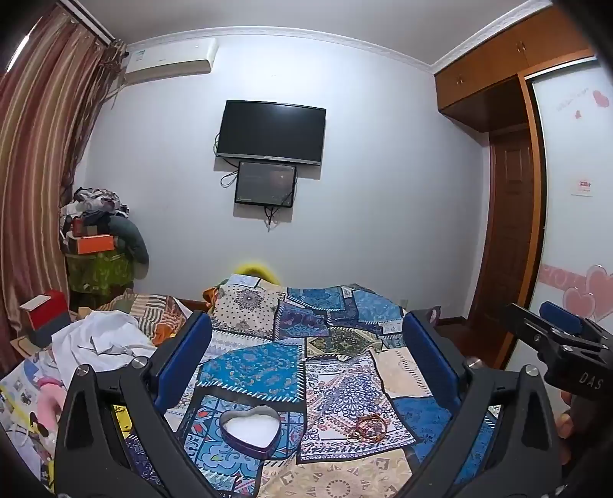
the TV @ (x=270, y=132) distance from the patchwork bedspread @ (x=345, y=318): 50.3 in
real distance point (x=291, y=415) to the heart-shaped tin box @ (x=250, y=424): 3.4 in
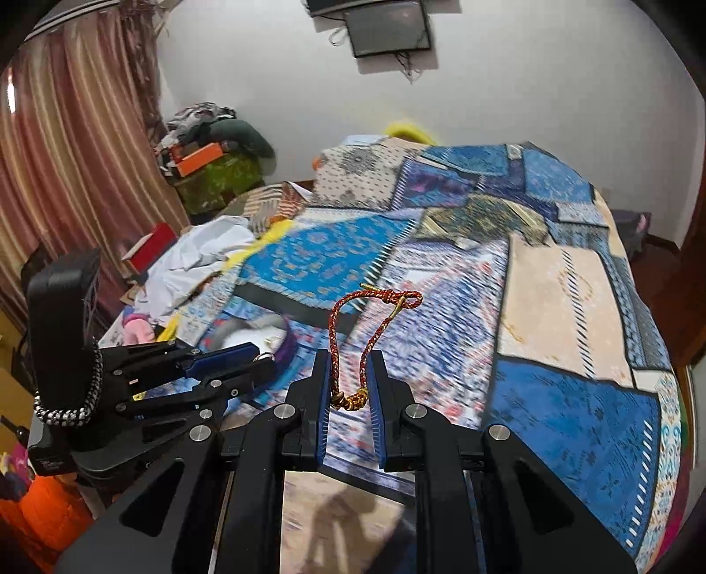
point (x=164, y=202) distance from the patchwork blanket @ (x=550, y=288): 79.1 in
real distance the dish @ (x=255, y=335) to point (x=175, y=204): 69.2 in
